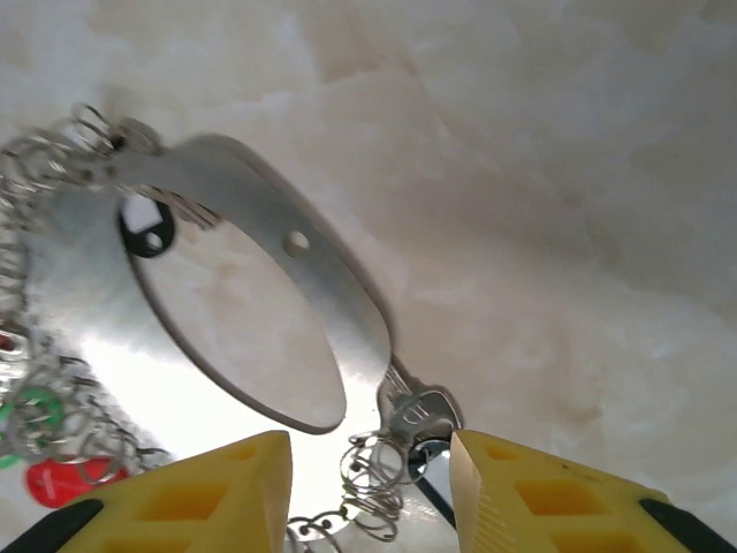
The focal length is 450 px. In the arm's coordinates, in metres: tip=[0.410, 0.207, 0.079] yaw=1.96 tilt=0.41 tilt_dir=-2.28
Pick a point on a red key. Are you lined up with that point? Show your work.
Red key: pixel (54, 483)
Spot straight below the gripper: (407, 364)
Error right in the picture ≈ -0.151 m
Error up in the picture ≈ -0.060 m
Picture right, in the arm's axes = (cos(yaw), sin(yaw)) = (cos(1.96), sin(1.96)) = (-0.379, 0.925)
Picture up, in the arm's axes = (-sin(yaw), cos(yaw)) = (-0.925, -0.379)
Move = error right · picture right + error up · picture up = -0.151 · (-0.379, 0.925) + (-0.060) · (-0.925, -0.379) = (0.113, -0.117) m
Target = tip + move = (0.410, 0.207) + (0.113, -0.117) = (0.523, 0.090) m
Distance to move = √(0.113² + (-0.117)²) = 0.163 m
Lined up (within 0.02 m)? 0.163 ≥ 0.02, so no
